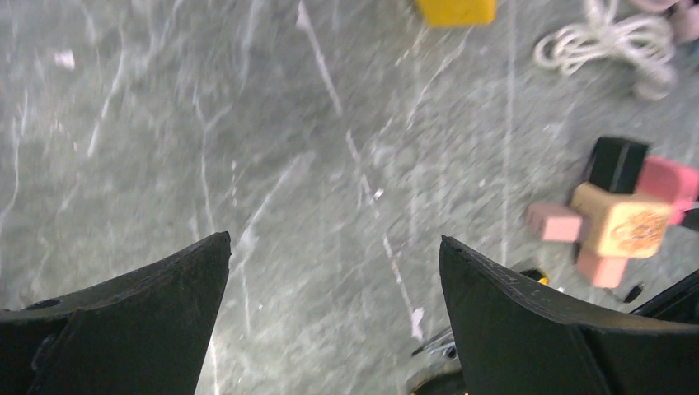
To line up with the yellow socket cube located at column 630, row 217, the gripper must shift right.
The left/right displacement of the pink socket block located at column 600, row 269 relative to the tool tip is 25.6 centimeters to the right.
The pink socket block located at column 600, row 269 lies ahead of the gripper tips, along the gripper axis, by 8.9 centimeters.
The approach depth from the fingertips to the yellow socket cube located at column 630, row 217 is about 10.8 centimeters.
